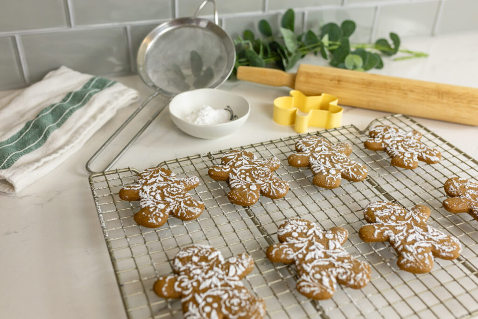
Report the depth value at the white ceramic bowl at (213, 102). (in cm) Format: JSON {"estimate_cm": 87.4}
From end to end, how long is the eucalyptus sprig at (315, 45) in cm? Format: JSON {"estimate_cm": 28.6}
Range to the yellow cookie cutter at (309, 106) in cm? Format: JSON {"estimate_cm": 89.0}
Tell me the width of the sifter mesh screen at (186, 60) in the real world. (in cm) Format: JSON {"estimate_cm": 11.5}
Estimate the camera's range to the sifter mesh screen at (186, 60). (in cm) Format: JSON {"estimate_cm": 92.2}
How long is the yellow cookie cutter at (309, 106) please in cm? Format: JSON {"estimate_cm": 9.0}
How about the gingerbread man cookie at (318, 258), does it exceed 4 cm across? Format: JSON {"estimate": true}
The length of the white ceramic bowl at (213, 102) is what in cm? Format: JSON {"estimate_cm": 10.4}
